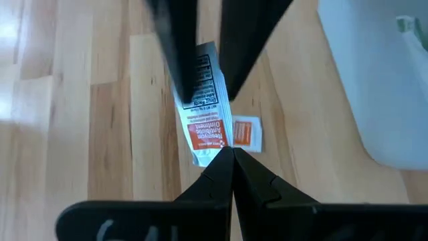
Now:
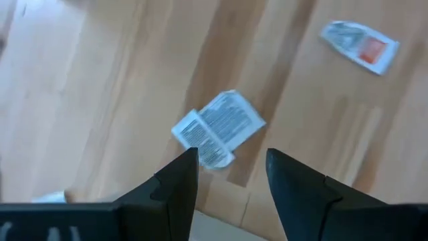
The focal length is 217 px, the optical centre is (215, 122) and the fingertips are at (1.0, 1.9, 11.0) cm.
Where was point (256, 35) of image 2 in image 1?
[134, 169]
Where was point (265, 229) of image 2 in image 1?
out of view
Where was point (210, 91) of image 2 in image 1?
out of view
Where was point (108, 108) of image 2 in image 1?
out of view
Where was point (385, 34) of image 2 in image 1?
[246, 114]
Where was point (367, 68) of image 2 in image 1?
[248, 150]
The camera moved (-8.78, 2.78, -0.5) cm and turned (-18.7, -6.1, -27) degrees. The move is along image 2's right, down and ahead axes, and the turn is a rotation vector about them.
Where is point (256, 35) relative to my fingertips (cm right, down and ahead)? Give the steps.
Match in image 1: (134, 169)
Lens distortion: small
Corrected for the turn = (134, 169) rotated by (18.7, 6.1, 27) degrees = (162, 64)
Disparity in x = 162 - 256 = -94 px
Pixels from centre = 162 - 215 = -53 px
Depth = (focal length · move right - pixels from centre · move ahead) / disparity = (217 · (-8.78) - (-53) · (-0.5)) / (-94) = (-1905.26 - 26.5) / (-94) = -1931.76 / (-94) = 20.6 cm
Right of the camera = (x - centre x) · depth / focal length = (256 - 215) · 20.6 / 217 = 3.9 cm
Down from the camera = (y - centre y) · depth / focal length = (35 - 122) · 20.6 / 217 = -8.3 cm
From the fingertips = (right, down, depth) - fingertips = (3.9, -8.3, 20.6) - (1.0, 1.9, 11.0) = (2.9, -10.2, 9.6) cm
Between the fingers? no
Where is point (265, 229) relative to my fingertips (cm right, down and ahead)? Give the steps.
Match in image 1: out of view, so can't triangulate
Estimated depth ≈ 20.8 cm
Right of the camera = (x - centre x) · depth / focal length = (265 - 215) · 20.8 / 217 = 4.8 cm
Down from the camera = (y - centre y) · depth / focal length = (229 - 122) · 20.8 / 217 = 10.3 cm
From the fingertips = (right, down, depth) - fingertips = (4.8, 10.3, 20.8) - (1.0, 1.9, 11.0) = (3.8, 8.4, 9.8) cm
Between the fingers? no
